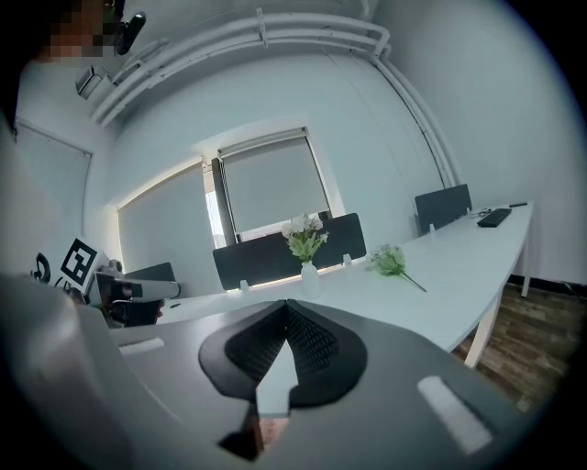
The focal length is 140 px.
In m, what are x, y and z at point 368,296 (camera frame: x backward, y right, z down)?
(-0.350, 0.226, 0.188)

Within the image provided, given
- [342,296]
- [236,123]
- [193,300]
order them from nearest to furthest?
[342,296] → [193,300] → [236,123]

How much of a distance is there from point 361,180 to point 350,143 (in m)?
0.269

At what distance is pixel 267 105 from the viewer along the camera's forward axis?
2.564 feet

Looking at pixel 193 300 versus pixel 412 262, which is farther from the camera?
pixel 193 300

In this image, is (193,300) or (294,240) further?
(193,300)

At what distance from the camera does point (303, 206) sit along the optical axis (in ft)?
3.154

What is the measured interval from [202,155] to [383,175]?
135.2 cm

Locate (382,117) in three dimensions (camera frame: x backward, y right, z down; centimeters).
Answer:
(-80.0, 73.8, -92.1)

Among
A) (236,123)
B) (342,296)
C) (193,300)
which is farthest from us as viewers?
(236,123)

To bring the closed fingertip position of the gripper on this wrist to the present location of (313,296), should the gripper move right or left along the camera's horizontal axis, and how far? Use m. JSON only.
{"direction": "right", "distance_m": 0.084}

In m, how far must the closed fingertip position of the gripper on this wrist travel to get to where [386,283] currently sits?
0.436

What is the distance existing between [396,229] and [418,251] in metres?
0.294

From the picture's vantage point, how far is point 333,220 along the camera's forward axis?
0.675 meters

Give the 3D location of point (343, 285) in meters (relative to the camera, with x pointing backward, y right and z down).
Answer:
(-0.477, 0.197, 0.196)

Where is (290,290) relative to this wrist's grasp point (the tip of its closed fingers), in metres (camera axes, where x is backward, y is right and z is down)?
(-0.456, 0.007, 0.194)

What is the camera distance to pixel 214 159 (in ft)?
3.257

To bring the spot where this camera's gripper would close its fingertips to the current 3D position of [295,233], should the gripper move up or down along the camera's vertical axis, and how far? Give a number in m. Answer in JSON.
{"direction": "up", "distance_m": 0.049}

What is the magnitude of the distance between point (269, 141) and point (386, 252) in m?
1.055

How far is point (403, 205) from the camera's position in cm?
77.8

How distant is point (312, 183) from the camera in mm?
966

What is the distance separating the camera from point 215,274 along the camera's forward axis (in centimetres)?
88.3

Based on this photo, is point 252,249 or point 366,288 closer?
point 366,288

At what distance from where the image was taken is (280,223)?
3.154 ft

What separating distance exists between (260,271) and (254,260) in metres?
0.065

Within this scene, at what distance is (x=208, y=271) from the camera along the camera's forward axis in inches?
34.79

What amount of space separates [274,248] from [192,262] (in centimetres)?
69.6
